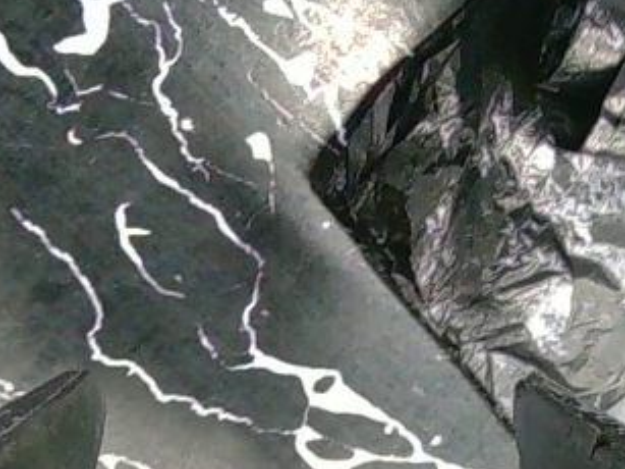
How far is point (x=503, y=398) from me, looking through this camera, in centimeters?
22.1
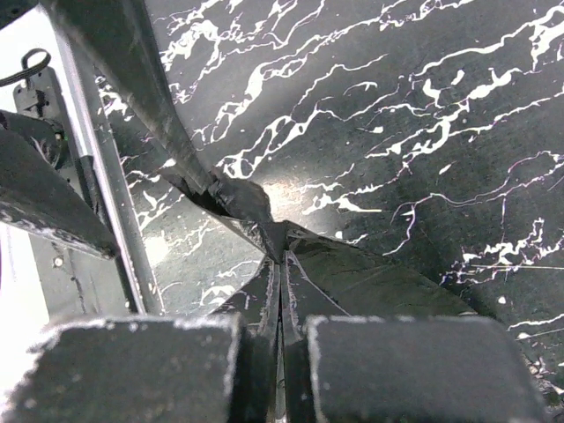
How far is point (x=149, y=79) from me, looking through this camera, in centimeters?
8.6
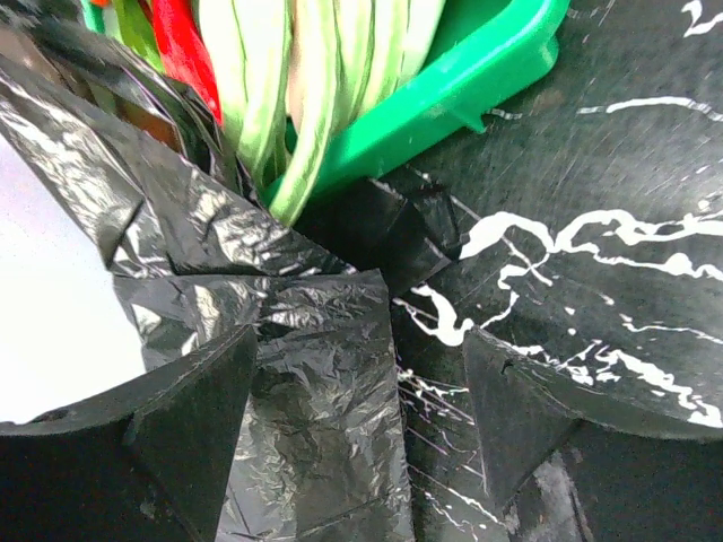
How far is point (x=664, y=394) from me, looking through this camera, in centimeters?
15.6
